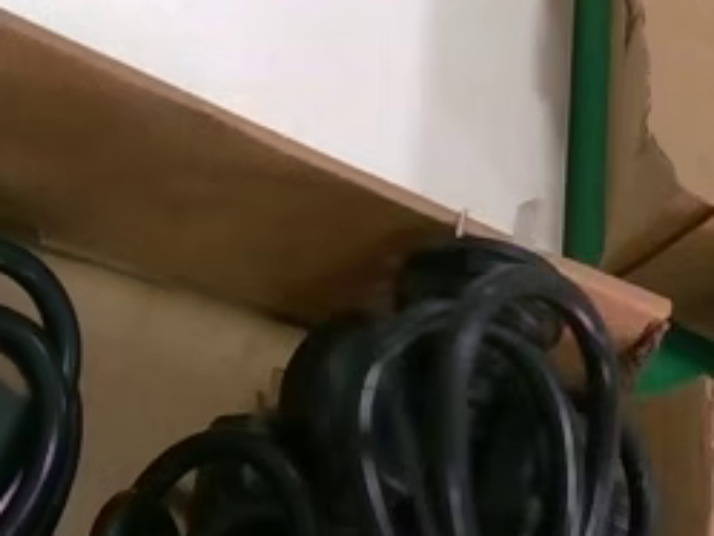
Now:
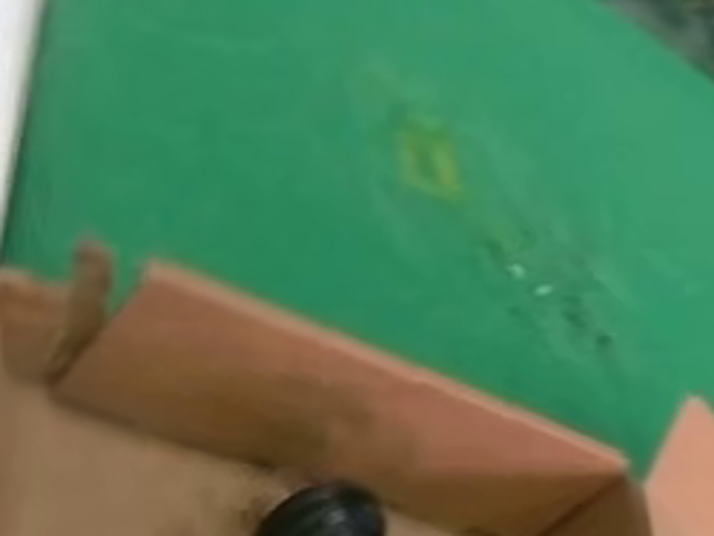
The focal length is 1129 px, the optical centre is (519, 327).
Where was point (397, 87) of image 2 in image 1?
out of view
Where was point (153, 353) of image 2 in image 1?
out of view
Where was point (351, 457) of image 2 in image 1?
out of view
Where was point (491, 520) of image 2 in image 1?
out of view
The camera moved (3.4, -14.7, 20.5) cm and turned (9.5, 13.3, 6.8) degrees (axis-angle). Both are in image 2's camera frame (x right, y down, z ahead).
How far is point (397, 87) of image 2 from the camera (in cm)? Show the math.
In image 1: out of view, so can't triangulate
Estimated depth: about 53.2 cm
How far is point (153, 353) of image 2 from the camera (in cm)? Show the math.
In image 1: out of view, so can't triangulate
Estimated depth: about 28.5 cm
